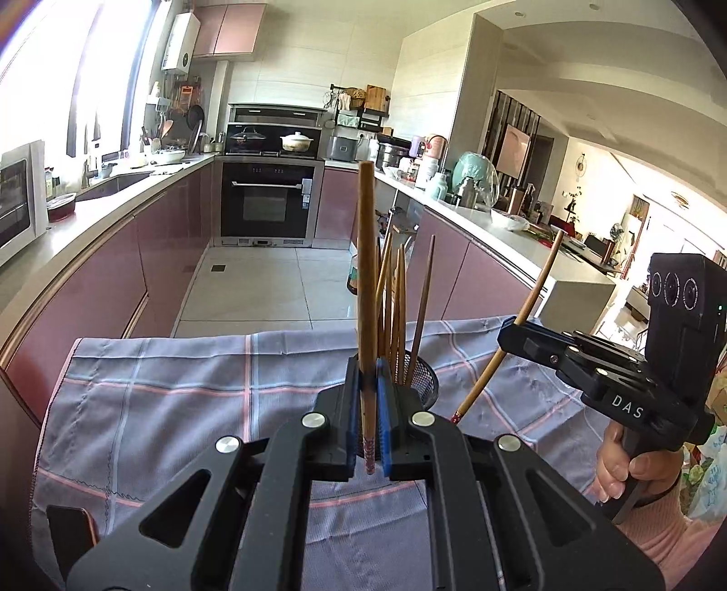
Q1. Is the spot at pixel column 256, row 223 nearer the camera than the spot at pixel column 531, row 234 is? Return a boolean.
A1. False

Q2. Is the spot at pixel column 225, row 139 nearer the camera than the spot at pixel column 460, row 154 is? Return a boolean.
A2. False

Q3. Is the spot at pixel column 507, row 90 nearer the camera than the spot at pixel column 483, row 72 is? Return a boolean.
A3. False

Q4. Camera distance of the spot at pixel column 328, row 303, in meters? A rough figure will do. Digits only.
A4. 1.8

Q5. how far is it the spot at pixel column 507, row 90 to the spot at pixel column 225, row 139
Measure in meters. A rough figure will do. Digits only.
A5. 3.2

